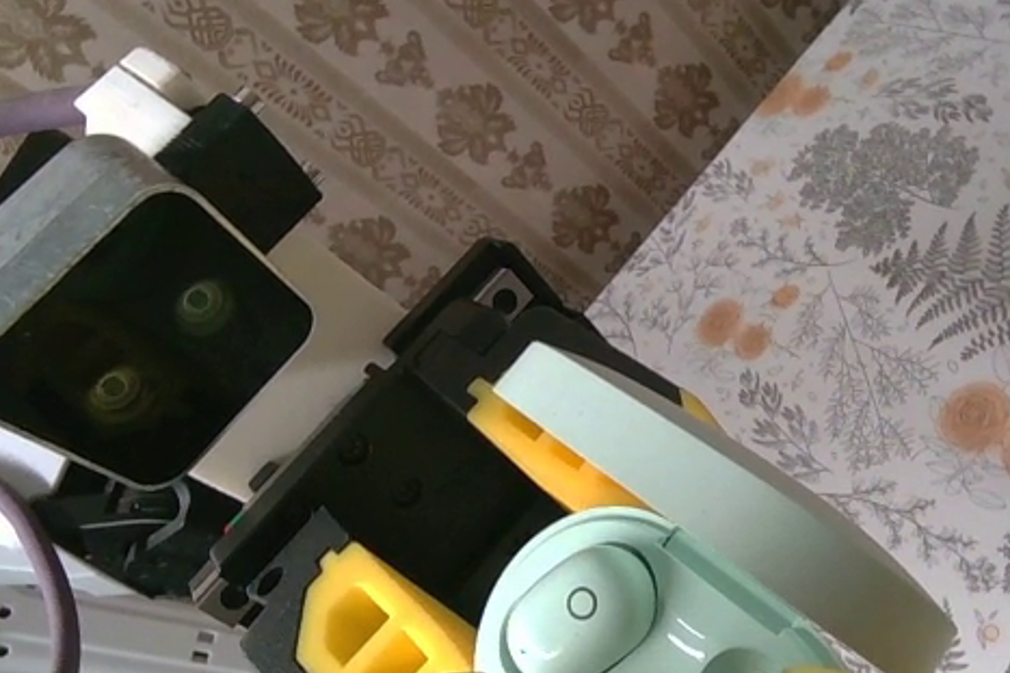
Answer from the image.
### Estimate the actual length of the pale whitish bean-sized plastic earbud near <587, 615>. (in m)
0.022

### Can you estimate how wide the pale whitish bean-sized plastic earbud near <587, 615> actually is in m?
0.014

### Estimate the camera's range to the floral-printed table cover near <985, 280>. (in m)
0.493

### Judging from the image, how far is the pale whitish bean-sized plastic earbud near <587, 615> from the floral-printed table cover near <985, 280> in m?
0.449

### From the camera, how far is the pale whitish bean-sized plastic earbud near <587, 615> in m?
0.109

